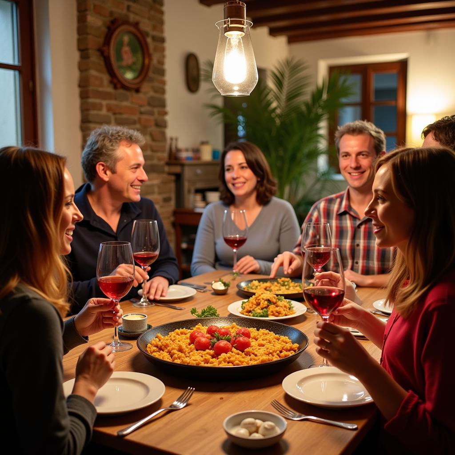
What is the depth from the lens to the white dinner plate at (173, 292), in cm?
220.3
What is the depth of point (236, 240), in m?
2.51
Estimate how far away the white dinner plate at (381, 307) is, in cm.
191.6
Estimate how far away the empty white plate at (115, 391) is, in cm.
124.9
